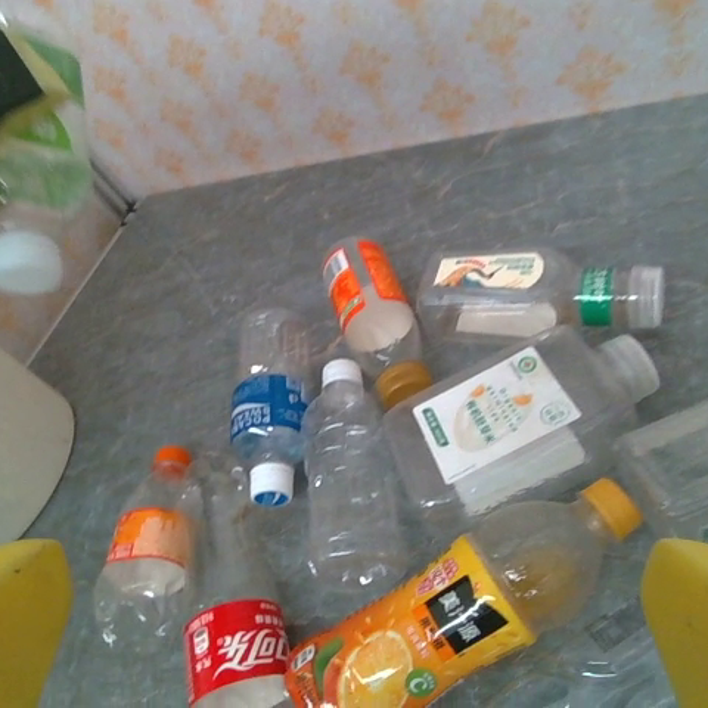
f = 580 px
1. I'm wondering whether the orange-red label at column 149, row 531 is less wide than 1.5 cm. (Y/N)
N
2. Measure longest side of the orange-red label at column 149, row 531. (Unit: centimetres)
5.4
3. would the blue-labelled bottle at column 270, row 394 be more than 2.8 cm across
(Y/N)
Y
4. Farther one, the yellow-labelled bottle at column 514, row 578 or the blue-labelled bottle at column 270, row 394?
blue-labelled bottle
